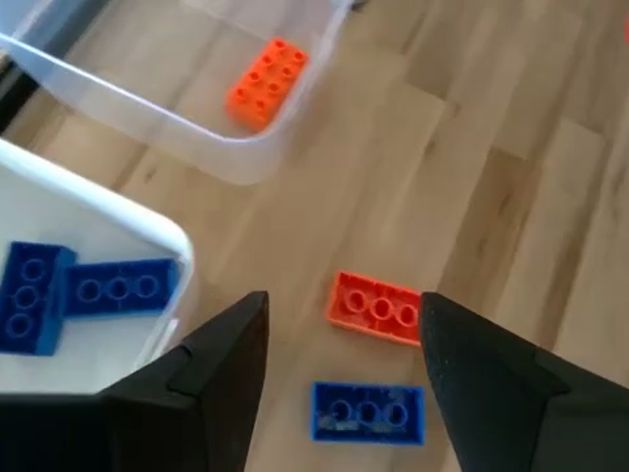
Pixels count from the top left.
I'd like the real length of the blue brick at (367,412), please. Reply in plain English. I'd say 0.065 meters.
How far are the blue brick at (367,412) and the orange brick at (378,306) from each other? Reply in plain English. 0.062 meters or so.
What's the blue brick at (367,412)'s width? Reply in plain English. I'd estimate 0.031 meters.
